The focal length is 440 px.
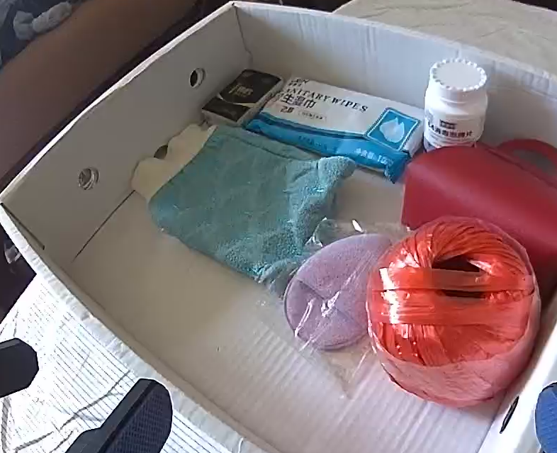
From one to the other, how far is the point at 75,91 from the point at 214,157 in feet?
1.79

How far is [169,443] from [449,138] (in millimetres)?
305

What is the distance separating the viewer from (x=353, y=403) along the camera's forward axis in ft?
0.85

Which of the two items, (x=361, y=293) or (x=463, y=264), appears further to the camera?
(x=361, y=293)

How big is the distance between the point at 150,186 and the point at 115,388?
187 mm

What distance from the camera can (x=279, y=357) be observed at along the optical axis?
11.42 inches

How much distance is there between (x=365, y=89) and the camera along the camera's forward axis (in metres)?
0.40

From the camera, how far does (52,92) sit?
739 millimetres

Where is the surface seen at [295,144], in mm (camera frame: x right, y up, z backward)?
(14, 75, -394)

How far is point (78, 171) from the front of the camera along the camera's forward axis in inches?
14.38

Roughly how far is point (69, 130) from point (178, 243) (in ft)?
0.46

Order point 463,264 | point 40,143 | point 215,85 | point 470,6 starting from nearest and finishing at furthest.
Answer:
1. point 463,264
2. point 215,85
3. point 470,6
4. point 40,143

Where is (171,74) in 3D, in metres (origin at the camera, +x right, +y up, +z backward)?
(-0.108, 0.147, -0.403)

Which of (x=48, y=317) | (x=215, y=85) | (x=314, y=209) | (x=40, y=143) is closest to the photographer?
(x=314, y=209)

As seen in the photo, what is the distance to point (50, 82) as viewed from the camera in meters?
0.73

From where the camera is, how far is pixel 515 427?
0.498 ft

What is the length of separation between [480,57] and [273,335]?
10.26 inches

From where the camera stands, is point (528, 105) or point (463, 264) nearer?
point (463, 264)

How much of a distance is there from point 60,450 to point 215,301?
182mm

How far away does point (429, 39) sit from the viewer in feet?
1.03

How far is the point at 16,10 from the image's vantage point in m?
0.73

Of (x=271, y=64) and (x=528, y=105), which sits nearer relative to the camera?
(x=528, y=105)

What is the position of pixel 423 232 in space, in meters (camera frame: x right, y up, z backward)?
(0.078, -0.003, -0.228)
